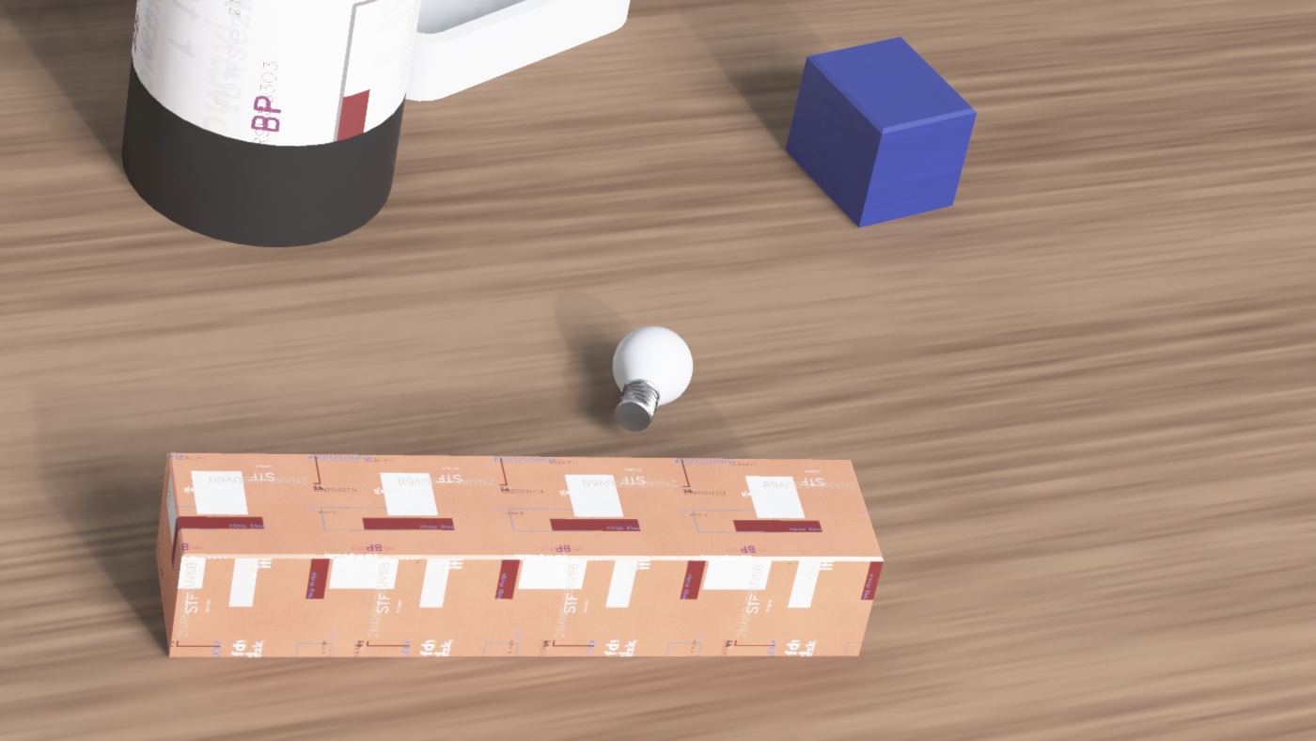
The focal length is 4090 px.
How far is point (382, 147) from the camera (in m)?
1.296
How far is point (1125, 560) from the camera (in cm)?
124.2
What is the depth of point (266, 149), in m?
1.269
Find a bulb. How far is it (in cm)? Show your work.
Position in the image: (649, 374)
Opposite edges: (615, 378), (690, 378)
Size in pixels = 690 - 615 = 75 px
Actual size ≈ 2.3 cm
Depth = focal length · actual size / size in pixels = 4090 · 2.3 / 75 = 125.4 cm
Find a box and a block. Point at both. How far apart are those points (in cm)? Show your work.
Box: at (512, 557), depth ≈ 113.8 cm
Block: at (880, 131), depth ≈ 133.0 cm
Offset across the image ≈ 17.2 cm
Depth offset = 133.0 - 113.8 = 19.2 cm
Distance = √(offset across the image² + depth offset²) = √(17.2² + 19.2²) = 25.8 cm
